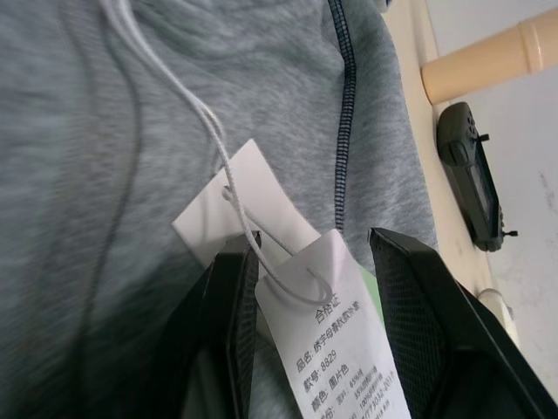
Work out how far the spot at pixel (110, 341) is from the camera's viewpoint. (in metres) 0.070
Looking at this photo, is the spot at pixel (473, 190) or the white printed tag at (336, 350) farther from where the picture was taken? spot at pixel (473, 190)
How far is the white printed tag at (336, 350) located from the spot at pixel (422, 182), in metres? 0.097
